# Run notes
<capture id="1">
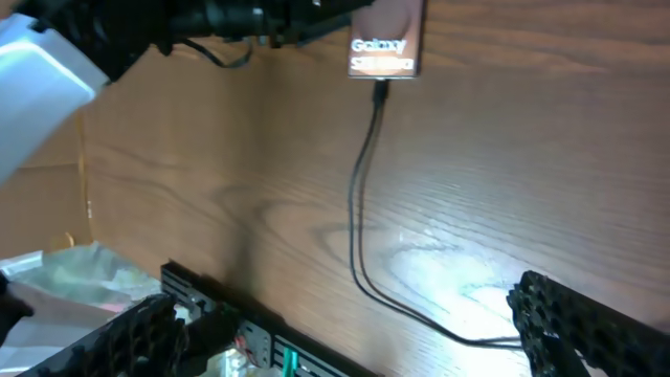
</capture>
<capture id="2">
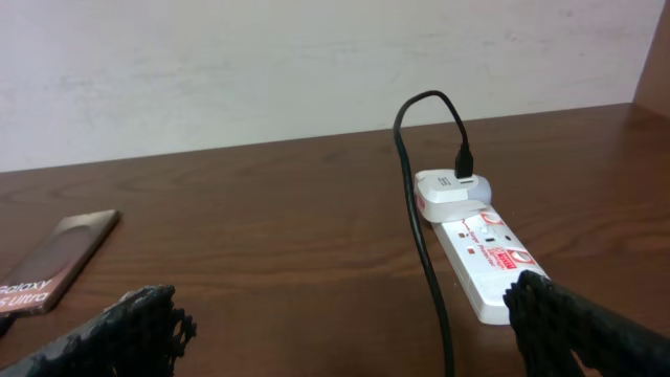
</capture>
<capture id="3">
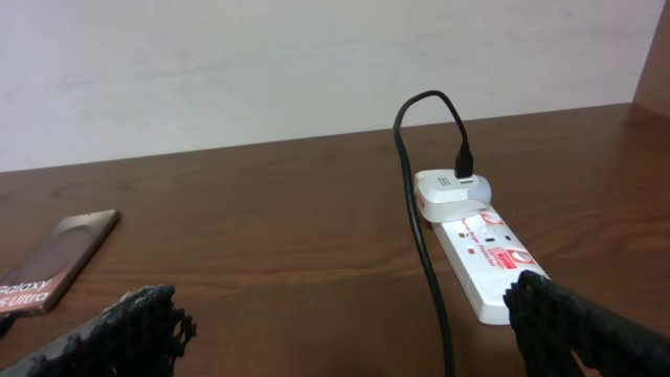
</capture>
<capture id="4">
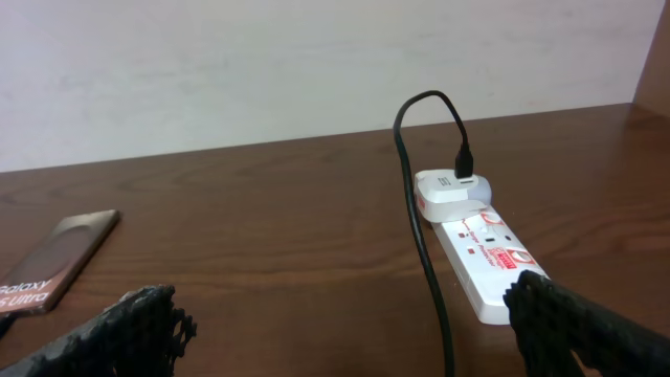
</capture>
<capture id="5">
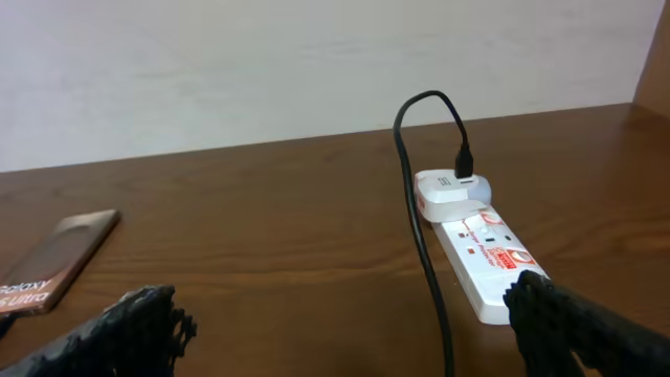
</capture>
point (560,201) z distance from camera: 0.389 metres.
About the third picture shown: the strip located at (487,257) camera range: 0.292 metres.
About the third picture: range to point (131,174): 0.566 metres.
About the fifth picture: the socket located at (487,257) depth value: 0.292 metres.
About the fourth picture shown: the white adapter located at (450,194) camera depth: 0.330 metres.
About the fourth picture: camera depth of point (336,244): 0.366 metres.
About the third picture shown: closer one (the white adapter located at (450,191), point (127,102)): The white adapter located at (450,191).
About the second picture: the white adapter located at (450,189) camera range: 0.332 metres.
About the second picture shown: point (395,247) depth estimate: 0.353 metres.
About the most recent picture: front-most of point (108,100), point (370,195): Point (370,195).
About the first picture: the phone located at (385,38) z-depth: 0.328 metres.
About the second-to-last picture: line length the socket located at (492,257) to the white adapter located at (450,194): 0.069 metres.
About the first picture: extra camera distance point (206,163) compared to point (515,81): 0.257 metres.
